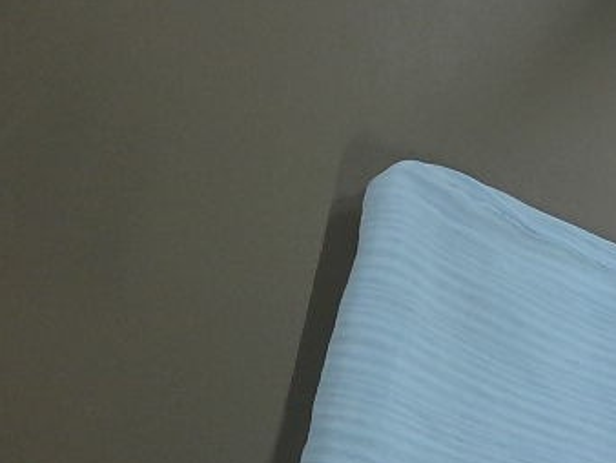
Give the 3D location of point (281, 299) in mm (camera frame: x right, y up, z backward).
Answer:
(-10, -26, -325)

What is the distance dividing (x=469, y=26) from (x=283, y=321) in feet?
0.565

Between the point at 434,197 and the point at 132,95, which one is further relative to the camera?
the point at 434,197

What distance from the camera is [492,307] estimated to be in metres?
0.356

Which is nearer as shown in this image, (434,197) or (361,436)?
(361,436)

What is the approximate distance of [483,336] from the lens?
35.0 cm

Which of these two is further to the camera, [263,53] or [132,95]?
[263,53]

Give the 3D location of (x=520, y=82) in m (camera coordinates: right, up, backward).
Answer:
(0.101, 0.071, -0.396)

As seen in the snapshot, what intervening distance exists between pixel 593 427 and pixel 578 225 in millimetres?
92

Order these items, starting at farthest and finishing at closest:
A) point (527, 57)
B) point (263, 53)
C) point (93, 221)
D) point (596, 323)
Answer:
1. point (527, 57)
2. point (596, 323)
3. point (263, 53)
4. point (93, 221)

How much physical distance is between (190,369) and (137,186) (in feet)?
0.225

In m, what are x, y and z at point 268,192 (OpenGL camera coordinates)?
(-0.015, 0.015, -0.335)

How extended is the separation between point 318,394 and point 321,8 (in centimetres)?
16.5

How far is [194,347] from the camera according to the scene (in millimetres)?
308

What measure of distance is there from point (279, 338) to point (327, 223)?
0.051 metres

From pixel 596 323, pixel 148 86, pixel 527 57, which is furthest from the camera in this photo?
pixel 527 57

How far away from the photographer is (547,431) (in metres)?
0.348

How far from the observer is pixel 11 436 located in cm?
28.0

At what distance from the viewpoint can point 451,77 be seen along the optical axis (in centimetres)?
38.2

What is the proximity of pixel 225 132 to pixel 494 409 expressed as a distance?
0.155 meters

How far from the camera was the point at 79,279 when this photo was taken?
11.84 inches

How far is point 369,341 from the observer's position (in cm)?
33.1

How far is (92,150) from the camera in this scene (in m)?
0.315
